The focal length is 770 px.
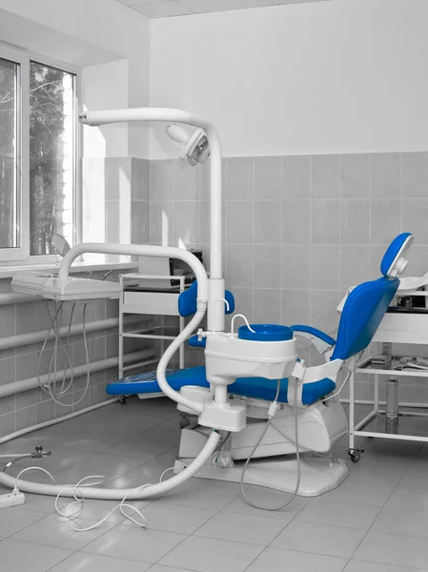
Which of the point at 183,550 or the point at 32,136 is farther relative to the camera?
the point at 32,136

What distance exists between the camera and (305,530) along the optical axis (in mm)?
2967

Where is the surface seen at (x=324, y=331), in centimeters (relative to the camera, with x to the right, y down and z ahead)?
(75, 31, 522)

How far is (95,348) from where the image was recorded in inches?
203

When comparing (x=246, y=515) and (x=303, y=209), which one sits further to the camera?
(x=303, y=209)

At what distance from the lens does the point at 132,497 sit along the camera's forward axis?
3.24 m

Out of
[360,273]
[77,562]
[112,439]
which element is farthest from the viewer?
[360,273]

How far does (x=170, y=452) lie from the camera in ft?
13.3

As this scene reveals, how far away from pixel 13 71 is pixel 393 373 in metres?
2.96

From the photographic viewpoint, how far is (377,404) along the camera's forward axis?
4500mm

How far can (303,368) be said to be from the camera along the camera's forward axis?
3.25m

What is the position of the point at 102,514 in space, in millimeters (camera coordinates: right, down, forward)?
(-454, 928, 3131)

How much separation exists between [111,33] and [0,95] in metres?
0.97

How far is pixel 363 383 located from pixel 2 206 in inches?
104

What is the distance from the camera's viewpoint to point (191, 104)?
5.52 m

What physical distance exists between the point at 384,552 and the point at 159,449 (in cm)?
163

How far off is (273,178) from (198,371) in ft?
6.71

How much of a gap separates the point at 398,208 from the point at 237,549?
2.92 metres

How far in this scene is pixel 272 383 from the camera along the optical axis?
3529mm

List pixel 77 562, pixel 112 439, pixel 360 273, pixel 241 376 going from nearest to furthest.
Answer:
pixel 77 562, pixel 241 376, pixel 112 439, pixel 360 273

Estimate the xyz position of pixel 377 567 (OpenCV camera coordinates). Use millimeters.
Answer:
(559, 960, 2625)

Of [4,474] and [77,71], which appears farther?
[77,71]

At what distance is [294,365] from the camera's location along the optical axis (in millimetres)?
3162
